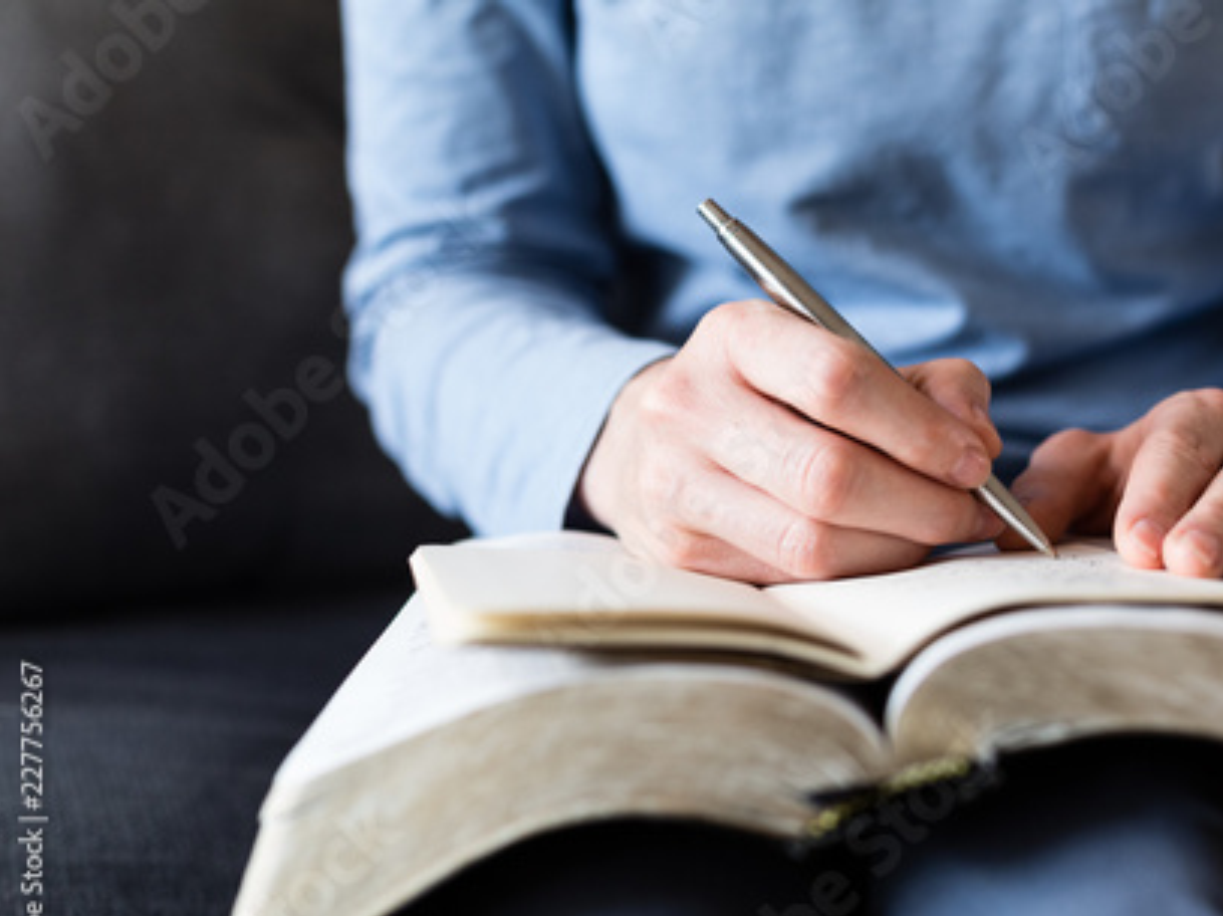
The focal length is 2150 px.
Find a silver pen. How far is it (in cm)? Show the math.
Position in the image: (838, 326)
Edge pixels: (703, 203), (1055, 555)
Size in the image = √((1055 − 703)² + (555 − 203)²) = 498 px
Physical size ≈ 12.8 cm
Distance from the camera = focal length × physical size ÷ size in the image = 2150 × 12.8 ÷ 498 = 55.3 cm
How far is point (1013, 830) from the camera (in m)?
0.494
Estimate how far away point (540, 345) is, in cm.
65.6
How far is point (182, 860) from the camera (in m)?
0.612
